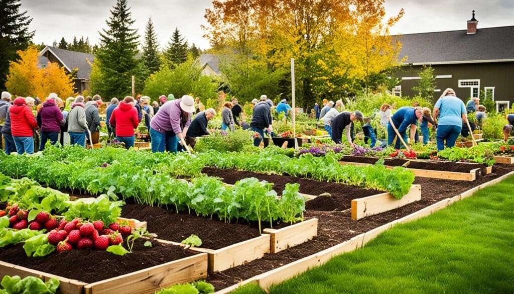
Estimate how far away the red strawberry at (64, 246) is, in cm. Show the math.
Edges: (56, 247), (72, 247)
Real size: about 12.7 cm
Size in the image = 72 - 56 = 16 px
Focal length: about 510 px
Distance from the camera = focal length * real size / size in the image = 510 * 12.7 / 16 = 404.8 cm
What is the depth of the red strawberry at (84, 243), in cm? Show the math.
Edges: (76, 244), (93, 243)
Real size: about 13.6 cm
Size in the image = sqrt((93 - 76)^2 + (244 - 243)^2) = 17 px
Distance from the camera = focal length * real size / size in the image = 510 * 13.6 / 17 = 408.0 cm
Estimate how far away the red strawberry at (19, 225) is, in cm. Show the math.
Edges: (12, 226), (28, 222)
Real size: about 15.2 cm
Size in the image = sqrt((28 - 12)^2 + (226 - 222)^2) = 16 px
Distance from the camera = focal length * real size / size in the image = 510 * 15.2 / 16 = 484.5 cm
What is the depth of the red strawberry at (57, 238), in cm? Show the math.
Edges: (48, 236), (66, 236)
Real size: about 15.0 cm
Size in the image = 66 - 48 = 18 px
Distance from the camera = focal length * real size / size in the image = 510 * 15.0 / 18 = 425.0 cm
